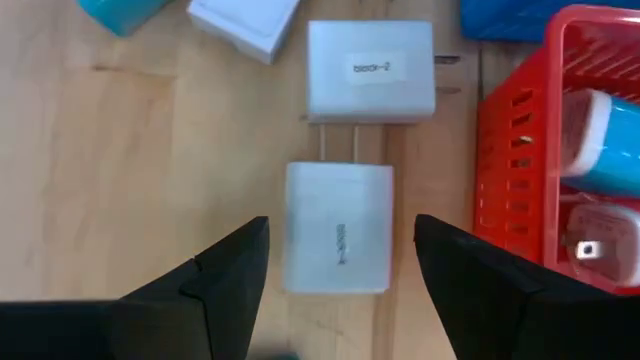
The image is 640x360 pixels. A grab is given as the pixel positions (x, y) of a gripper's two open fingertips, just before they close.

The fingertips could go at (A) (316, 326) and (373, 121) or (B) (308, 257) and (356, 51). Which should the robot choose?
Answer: A

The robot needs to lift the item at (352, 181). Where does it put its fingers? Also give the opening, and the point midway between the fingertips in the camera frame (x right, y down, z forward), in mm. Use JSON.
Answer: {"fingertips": [[257, 220], [403, 223]], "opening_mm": 60, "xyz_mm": [6, 18, 132]}

